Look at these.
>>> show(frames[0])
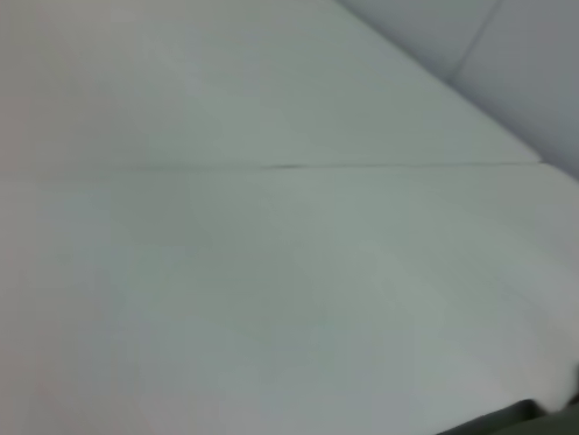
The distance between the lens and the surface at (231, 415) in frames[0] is 31 cm.
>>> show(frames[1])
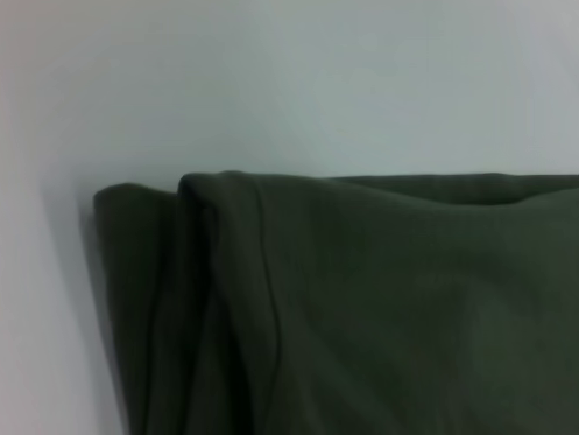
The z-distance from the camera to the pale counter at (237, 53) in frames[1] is 27 cm.
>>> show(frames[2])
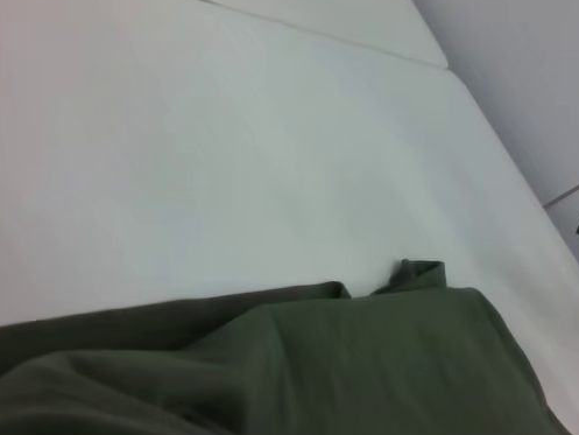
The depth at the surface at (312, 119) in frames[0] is 66 cm.
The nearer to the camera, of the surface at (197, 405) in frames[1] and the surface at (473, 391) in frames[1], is the surface at (197, 405) in frames[1].
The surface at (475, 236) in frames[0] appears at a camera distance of 61 cm.
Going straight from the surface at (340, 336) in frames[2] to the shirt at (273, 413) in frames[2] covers 8 cm.
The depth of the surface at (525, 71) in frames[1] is 40 cm.
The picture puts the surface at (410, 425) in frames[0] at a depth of 36 cm.
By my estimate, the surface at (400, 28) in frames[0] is 109 cm from the camera.
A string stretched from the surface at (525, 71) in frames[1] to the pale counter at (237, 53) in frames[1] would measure 19 cm.
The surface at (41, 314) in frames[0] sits 31 cm from the camera.
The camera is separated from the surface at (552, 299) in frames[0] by 57 cm.
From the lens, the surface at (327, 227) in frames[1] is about 24 cm away.
